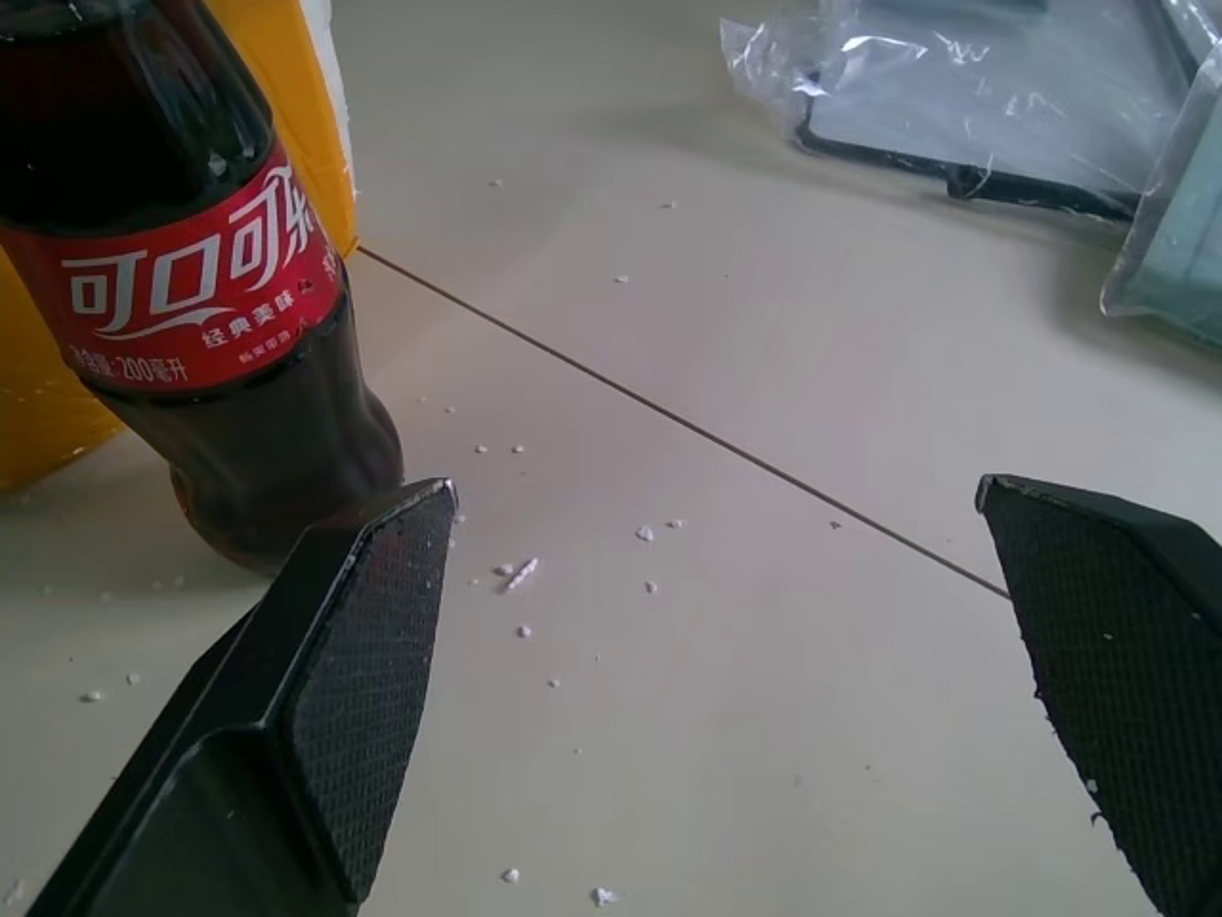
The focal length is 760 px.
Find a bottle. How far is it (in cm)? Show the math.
Pixel: (163, 237)
Edges: (50, 326), (309, 204)
Span in pixels = √((309 − 50)² + (326 − 204)²) = 286 px
Physical span ≈ 5.2 cm
Depth = focal length × physical span / span in pixels = 760 × 5.2 / 286 = 13.8 cm
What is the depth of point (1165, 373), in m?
0.273
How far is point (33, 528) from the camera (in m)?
0.211
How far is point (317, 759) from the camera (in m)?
0.061
